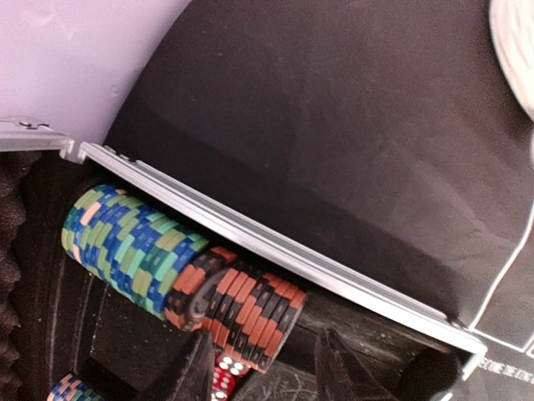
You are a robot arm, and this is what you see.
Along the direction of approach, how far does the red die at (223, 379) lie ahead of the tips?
about 7 mm
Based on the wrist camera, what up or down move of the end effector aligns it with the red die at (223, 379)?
46 mm down
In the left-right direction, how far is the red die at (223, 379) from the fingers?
21 mm left
